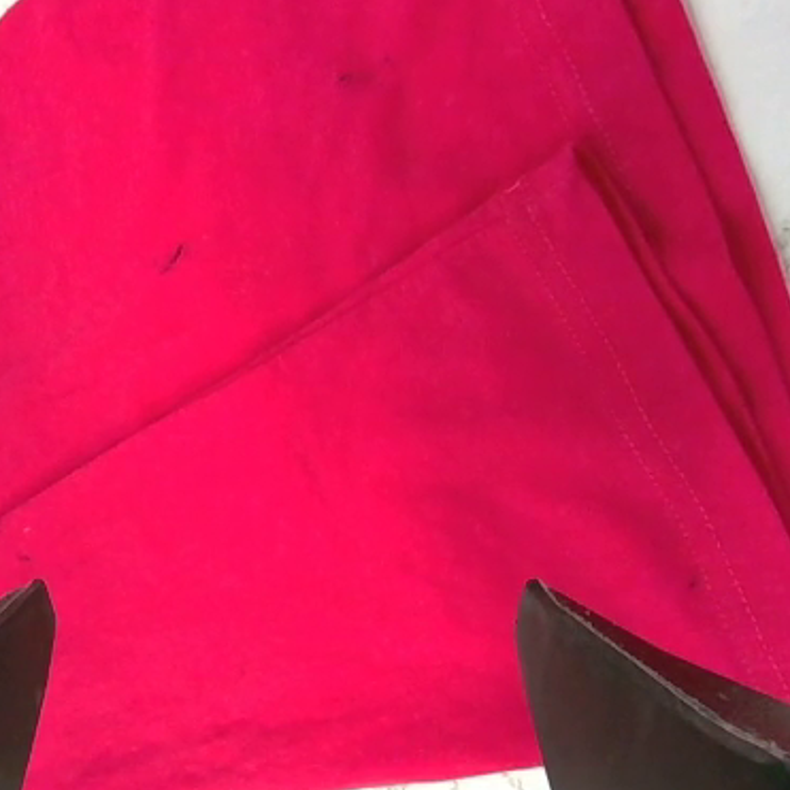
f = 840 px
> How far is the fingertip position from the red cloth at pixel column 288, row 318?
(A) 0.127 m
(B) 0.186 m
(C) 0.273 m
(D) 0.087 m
A
